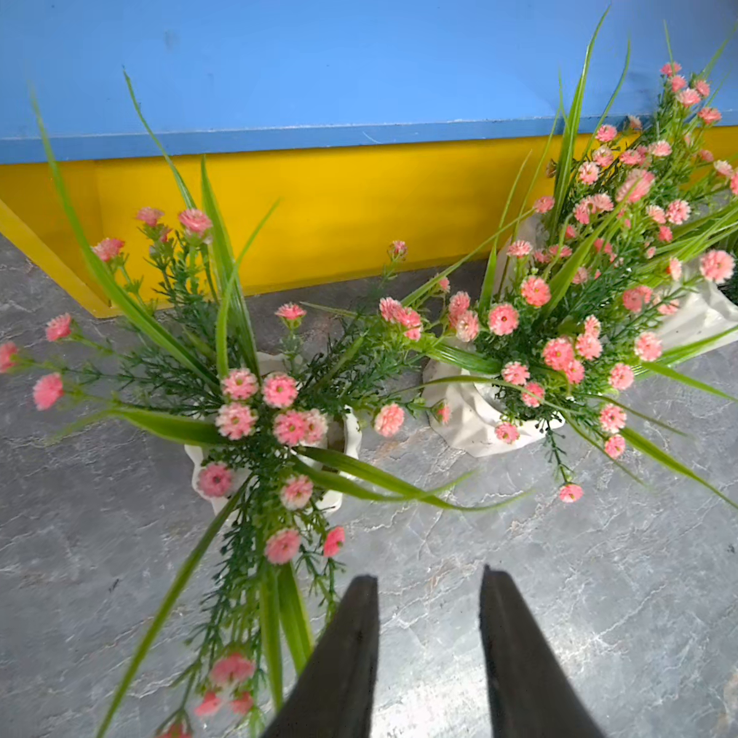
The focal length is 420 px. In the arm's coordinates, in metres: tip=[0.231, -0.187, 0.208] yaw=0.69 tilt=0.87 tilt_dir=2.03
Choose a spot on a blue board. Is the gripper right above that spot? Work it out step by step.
Blue board: pixel (255, 75)
Spot straight below the gripper: (344, 557)
Offset right in the picture: about -0.067 m
Offset up in the picture: about 0.198 m
Picture right, in the arm's axes = (cos(yaw), sin(yaw)) = (cos(0.69), sin(0.69)) = (0.771, 0.637)
Picture up, in the arm's axes = (-sin(yaw), cos(yaw)) = (-0.637, 0.771)
Move = offset right * picture right + offset up * picture up = -0.067 * (0.771, 0.637) + 0.198 * (-0.637, 0.771) = (-0.178, 0.110) m
Target = tip + move = (0.231, -0.187) + (-0.178, 0.110) = (0.053, -0.077) m
Distance to move = sqrt((-0.178)^2 + 0.110^2) = 0.209 m
Lined up (within 0.02 m)? 0.209 >= 0.02, so no
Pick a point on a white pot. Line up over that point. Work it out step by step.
White pot: pixel (350, 439)
Spot straight below the gripper: (344, 557)
Offset right in the picture: about -0.008 m
Offset up in the picture: about 0.056 m
Picture right, in the arm's axes = (cos(yaw), sin(yaw)) = (cos(0.69), sin(0.69)) = (0.771, 0.637)
Picture up, in the arm's axes = (-sin(yaw), cos(yaw)) = (-0.637, 0.771)
Move = offset right * picture right + offset up * picture up = -0.008 * (0.771, 0.637) + 0.056 * (-0.637, 0.771) = (-0.042, 0.038) m
Target = tip + move = (0.231, -0.187) + (-0.042, 0.038) = (0.189, -0.149) m
Distance to move = sqrt((-0.042)^2 + 0.038^2) = 0.057 m
Already lined up (within 0.02 m)? 0.057 >= 0.02, so no
